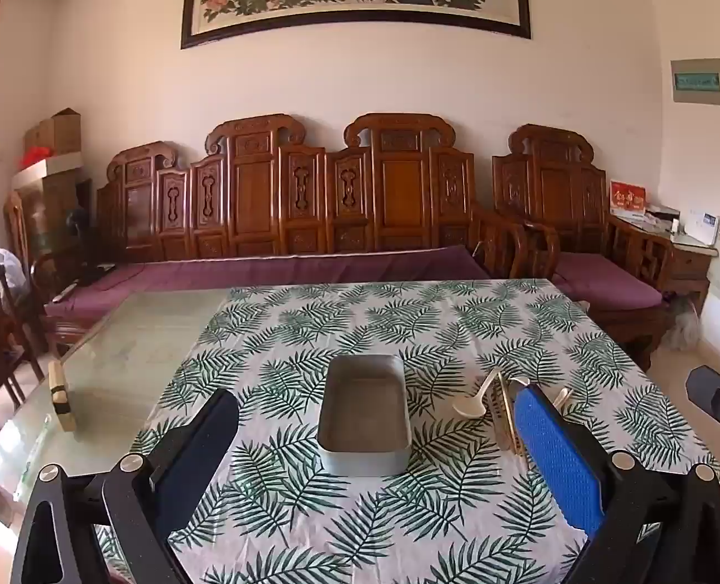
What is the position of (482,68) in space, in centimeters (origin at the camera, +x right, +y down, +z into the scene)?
(58.7, -110.7, 134.1)

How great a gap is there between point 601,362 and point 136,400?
934mm

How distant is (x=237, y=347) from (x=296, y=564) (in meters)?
0.483

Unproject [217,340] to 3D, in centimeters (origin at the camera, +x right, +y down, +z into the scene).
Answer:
(-32.1, 10.8, 71.8)

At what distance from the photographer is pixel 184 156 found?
1.537m

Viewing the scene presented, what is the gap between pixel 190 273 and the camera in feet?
4.610

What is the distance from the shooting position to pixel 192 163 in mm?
1522

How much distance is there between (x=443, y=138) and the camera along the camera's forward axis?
1.457 meters

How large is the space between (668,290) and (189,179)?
239.6 cm

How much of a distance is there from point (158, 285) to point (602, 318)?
5.887 ft

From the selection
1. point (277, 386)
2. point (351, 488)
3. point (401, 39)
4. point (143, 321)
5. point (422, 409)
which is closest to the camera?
point (351, 488)

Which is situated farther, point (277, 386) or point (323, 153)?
point (323, 153)

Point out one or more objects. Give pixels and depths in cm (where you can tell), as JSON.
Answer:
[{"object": "grey metal box", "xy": [365, 415], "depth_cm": 51.1}, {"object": "glass-topped table", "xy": [117, 355]}, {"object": "small cream block", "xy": [61, 395]}, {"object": "leaf-patterned tablecloth", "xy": [377, 538], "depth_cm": 31.8}]

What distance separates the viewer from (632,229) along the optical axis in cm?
125.5

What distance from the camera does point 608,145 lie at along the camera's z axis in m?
1.421

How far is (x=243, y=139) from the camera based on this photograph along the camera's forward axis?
148.0 centimetres

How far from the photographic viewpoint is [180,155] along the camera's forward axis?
1.535 metres

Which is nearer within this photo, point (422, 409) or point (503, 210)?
point (422, 409)
